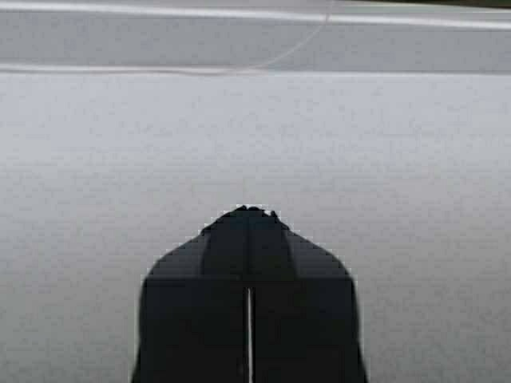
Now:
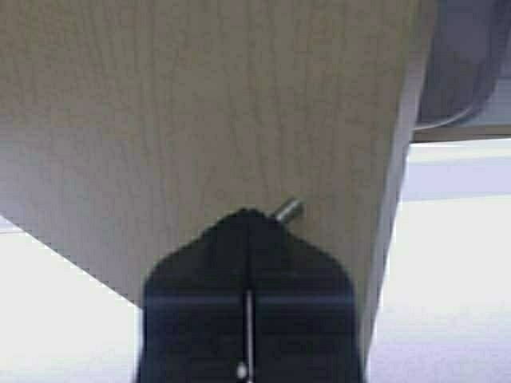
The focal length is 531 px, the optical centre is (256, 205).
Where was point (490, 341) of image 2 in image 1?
[496, 220]
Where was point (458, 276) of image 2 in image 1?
[465, 140]
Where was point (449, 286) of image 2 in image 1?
[454, 152]
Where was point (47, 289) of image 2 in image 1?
out of view
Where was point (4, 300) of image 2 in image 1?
out of view
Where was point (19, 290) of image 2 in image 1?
out of view
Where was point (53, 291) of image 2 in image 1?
out of view
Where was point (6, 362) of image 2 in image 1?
out of view
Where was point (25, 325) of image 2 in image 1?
out of view
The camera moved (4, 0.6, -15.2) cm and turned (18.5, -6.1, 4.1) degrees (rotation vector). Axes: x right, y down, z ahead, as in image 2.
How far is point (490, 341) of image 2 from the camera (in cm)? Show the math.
In image 1: (496, 220)
Lens distortion: small
Corrected for the turn = (496, 220) rotated by (-18.5, 6.1, -4.1) degrees = (593, 384)
Disparity in x = 593 - 490 = 103 px
Pixels from centre = 593 - 256 = 337 px
Depth = (focal length * move right - pixels from centre * move ahead) / disparity = (531 * 4 - 337 * (-15.2)) / 103 = (2124 - (-5122.4)) / 103 = 7246.4 / 103 = 70.4 cm
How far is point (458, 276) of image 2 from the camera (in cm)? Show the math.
In image 1: (465, 140)
Lens distortion: small
Corrected for the turn = (465, 140) rotated by (-18.5, 6.1, -4.1) degrees = (537, 296)
Disparity in x = 537 - 458 = 79 px
Pixels from centre = 537 - 256 = 281 px
Depth = (focal length * move right - pixels from centre * move ahead) / disparity = (531 * 4 - 281 * (-15.2)) / 79 = (2124 - (-4271.2)) / 79 = 6395.2 / 79 = 81.0 cm
